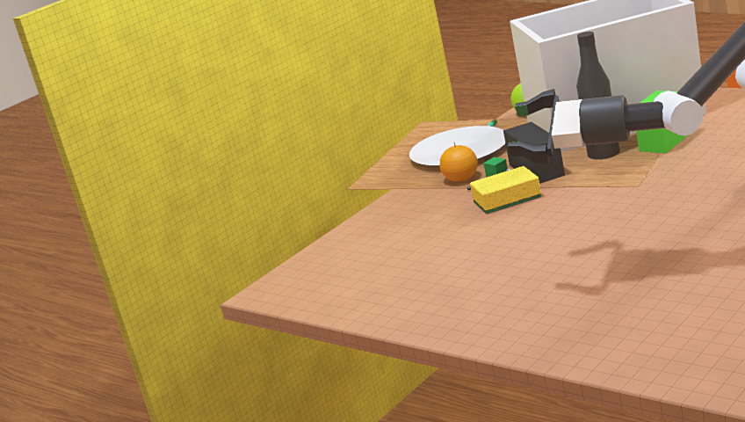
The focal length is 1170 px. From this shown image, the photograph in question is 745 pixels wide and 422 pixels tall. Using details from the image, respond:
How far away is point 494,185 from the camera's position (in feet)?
6.712

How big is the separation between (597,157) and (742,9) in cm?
318.4

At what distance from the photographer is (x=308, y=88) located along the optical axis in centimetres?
246.1

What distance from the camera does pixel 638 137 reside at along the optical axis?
2.135 metres

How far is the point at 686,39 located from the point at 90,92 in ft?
3.589

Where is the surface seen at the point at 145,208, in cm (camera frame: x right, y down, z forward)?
(-42.0, -0.4, 216.6)

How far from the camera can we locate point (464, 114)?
15.138 ft

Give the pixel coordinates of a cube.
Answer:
[495, 166]

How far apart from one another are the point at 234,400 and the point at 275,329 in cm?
56.2

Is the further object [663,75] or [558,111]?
[663,75]

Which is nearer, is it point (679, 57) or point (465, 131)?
point (679, 57)

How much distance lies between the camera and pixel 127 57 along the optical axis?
6.903 ft

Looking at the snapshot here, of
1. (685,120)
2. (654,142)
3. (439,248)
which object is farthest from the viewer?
(654,142)

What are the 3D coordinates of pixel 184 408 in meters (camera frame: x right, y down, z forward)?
(-0.366, 0.385, 2.284)

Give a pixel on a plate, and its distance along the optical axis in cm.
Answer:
(466, 135), 239.9 cm

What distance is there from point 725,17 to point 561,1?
1.003 meters

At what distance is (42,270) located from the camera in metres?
4.077

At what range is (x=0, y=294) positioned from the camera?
3.955 m

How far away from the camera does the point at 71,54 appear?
6.610 ft
